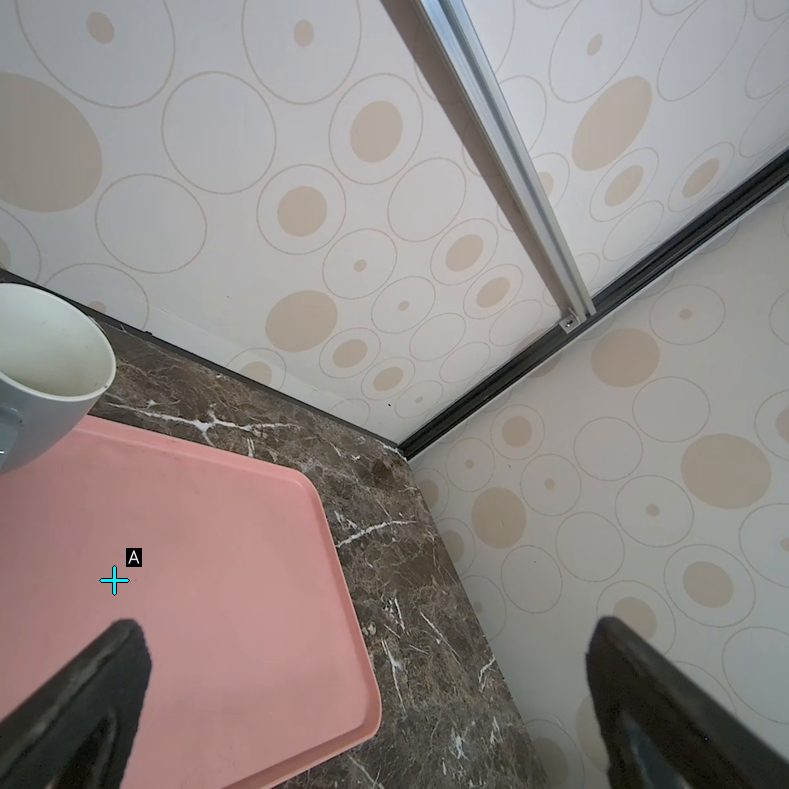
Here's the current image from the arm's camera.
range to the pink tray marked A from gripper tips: 0.290m
